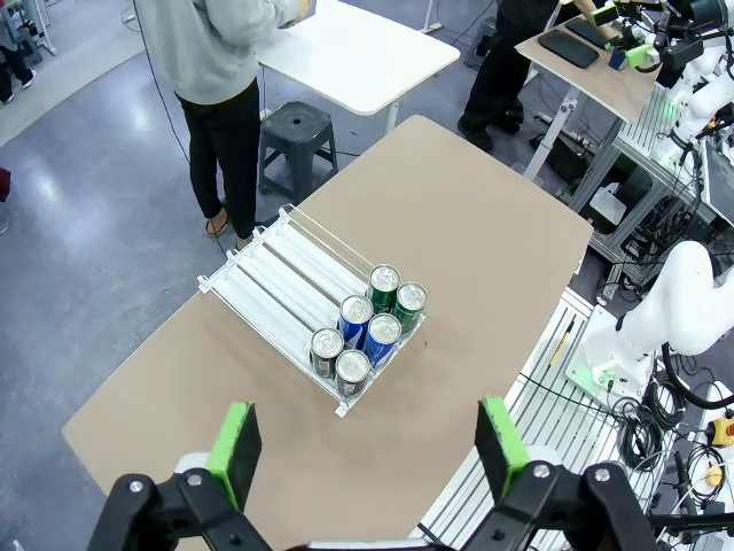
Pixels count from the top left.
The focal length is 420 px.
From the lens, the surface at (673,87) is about one hundred ninety-four centimetres away.
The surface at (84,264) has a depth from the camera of one hundred seventy-one centimetres.
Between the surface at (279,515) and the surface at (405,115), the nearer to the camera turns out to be the surface at (279,515).
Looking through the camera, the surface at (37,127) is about two hundred seventeen centimetres away.
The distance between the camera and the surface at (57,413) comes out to one hundred thirty-four centimetres.
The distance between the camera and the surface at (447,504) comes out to seventy-five centimetres.
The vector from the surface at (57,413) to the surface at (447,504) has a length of one hundred sixty-two centimetres.
